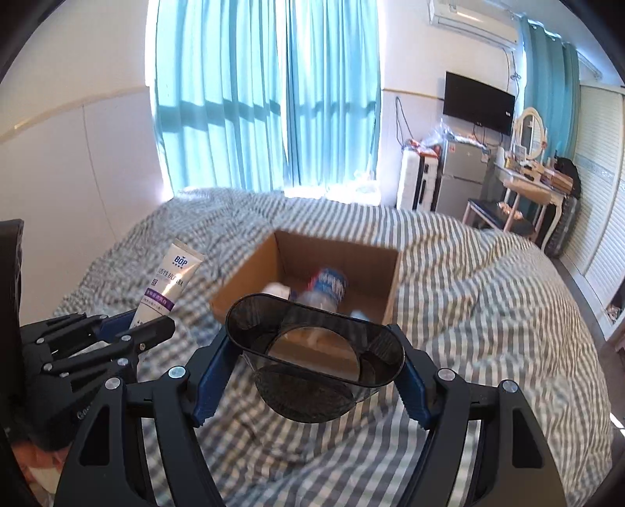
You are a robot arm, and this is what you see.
Input: Is the fridge seen at (x=461, y=175) or is the blue label seen at (x=330, y=286) the farther one from the camera?
Output: The fridge
Input: The wall TV seen at (x=478, y=101) and the blue label seen at (x=330, y=286): distance (metres)?
Output: About 2.3 m
Input: What's the z-distance of the spot at pixel (x=269, y=445) from the camera (metres)?
Output: About 0.2 m
Input: So how far away from us is the wall TV seen at (x=478, y=101) in this picture (metres)?
Output: About 1.4 m
Input: How far away does the spot at pixel (x=278, y=163) sit from the point where this was shot (metres)?
Output: About 2.1 m
Input: Could you estimate how far the spot at pixel (x=272, y=172) is from the camera (metres)?
Output: About 2.1 m
